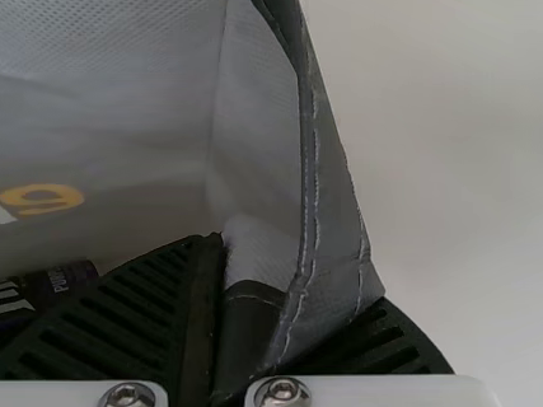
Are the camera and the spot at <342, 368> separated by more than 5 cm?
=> yes
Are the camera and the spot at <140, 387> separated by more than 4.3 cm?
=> yes
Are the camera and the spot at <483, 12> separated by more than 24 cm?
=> yes
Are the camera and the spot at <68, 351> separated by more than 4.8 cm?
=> yes
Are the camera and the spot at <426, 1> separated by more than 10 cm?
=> yes
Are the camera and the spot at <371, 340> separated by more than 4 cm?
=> yes
